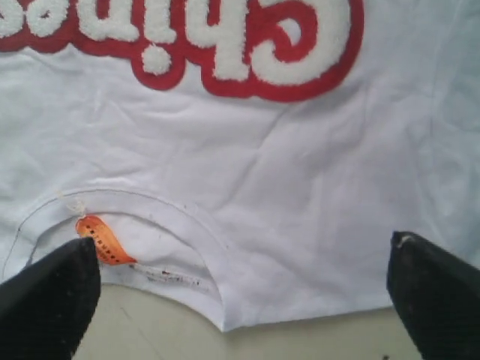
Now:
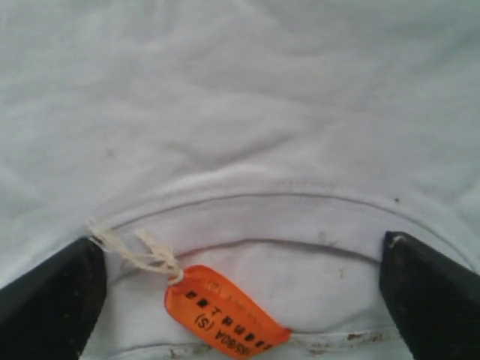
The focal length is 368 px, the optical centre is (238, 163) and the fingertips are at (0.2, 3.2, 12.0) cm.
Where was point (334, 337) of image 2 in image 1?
[156, 270]
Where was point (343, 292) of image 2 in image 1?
[159, 246]
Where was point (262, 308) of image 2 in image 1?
[120, 244]
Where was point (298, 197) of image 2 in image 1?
[142, 196]
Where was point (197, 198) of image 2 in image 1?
[102, 188]
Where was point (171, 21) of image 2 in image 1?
[99, 116]
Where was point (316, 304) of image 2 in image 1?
[146, 249]
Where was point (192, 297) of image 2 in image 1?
[88, 228]
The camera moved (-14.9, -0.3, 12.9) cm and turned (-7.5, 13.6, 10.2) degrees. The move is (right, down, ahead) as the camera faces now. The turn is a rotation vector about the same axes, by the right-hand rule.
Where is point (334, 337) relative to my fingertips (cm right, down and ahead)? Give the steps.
Match in image 1: (156, 270)
Lens distortion: small
With the camera's turn undone = (156, 270) rotated by (7.5, -13.6, -10.2) degrees = (80, 247)
Parallax in x = 80 − 334 = -254 px
Pixels from centre = 80 − 238 = -158 px
Depth = (focal length × move right − pixels from centre × move ahead) / parallax = (368 × (-14.9) − (-158) × 12.9) / (-254) = (-5483.2 − (-2038.2)) / (-254) = -3445 / (-254) = 13.6 cm
Right of the camera = (x − centre x) × depth / focal length = (334 − 238) × 13.6 / 368 = 3.5 cm
Down from the camera = (y − centre y) × depth / focal length = (337 − 163) × 13.6 / 368 = 6.4 cm
Offset = (right, down, depth) − fingertips = (3.5, 6.4, 13.6) − (0.2, 3.2, 12.0) = (3.3, 3.2, 1.6) cm
Between the fingers? no
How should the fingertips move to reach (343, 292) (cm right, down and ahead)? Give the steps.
Match in image 1: (159, 246)
Lens distortion: small
With the camera's turn undone = (159, 246) rotated by (7.5, -13.6, -10.2) degrees = (78, 222)
Parallax in x = 78 − 343 = -265 px
Pixels from centre = 78 − 238 = -160 px
Depth = (focal length × move right − pixels from centre × move ahead) / parallax = (368 × (-14.9) − (-160) × 12.9) / (-265) = (-5483.2 − (-2064)) / (-265) = -3419.2 / (-265) = 12.9 cm
Right of the camera = (x − centre x) × depth / focal length = (343 − 238) × 12.9 / 368 = 3.7 cm
Down from the camera = (y − centre y) × depth / focal length = (292 − 163) × 12.9 / 368 = 4.5 cm
Offset = (right, down, depth) − fingertips = (3.7, 4.5, 12.9) − (0.2, 3.2, 12.0) = (3.5, 1.3, 0.9) cm
Between the fingers? maybe
